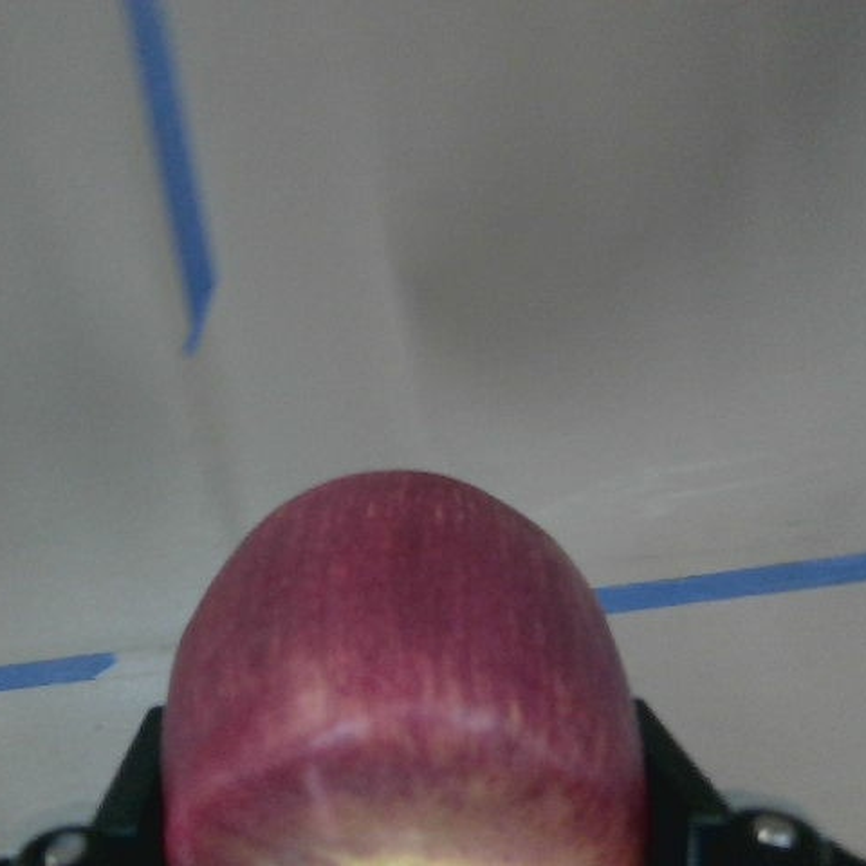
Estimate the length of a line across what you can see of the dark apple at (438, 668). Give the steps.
Real size: about 7.7 cm
Endpoints: (174, 668), (621, 668)
Size in pixels = 621 - 174 = 447 px
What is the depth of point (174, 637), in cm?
27.9
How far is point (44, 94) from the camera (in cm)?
22.2
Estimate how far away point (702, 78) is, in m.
0.21
